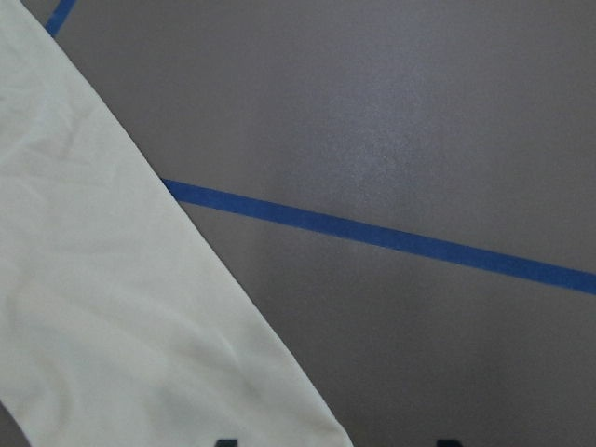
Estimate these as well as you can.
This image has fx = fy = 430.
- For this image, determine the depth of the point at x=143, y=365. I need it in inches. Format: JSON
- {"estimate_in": 7.5}
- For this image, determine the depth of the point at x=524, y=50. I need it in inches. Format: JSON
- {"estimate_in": 9.8}
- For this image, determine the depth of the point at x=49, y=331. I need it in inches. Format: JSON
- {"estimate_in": 7.8}
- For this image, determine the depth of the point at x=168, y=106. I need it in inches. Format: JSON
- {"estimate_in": 9.4}
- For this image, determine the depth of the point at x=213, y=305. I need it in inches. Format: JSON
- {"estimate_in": 7.9}
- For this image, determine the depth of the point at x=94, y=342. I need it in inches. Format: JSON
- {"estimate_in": 7.7}
